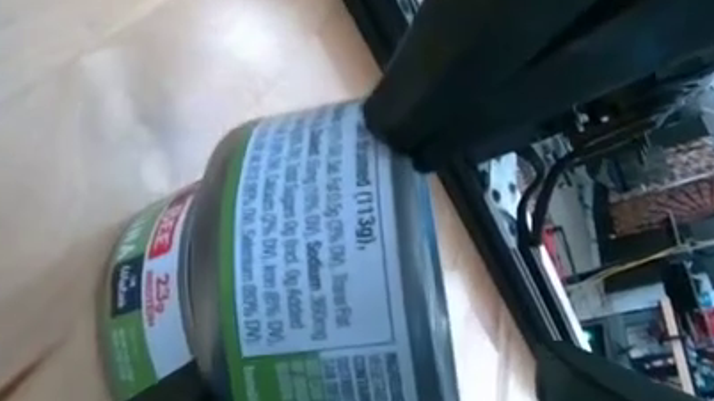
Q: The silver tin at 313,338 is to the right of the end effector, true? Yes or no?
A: No.
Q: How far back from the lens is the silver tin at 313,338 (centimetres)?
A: 8.1
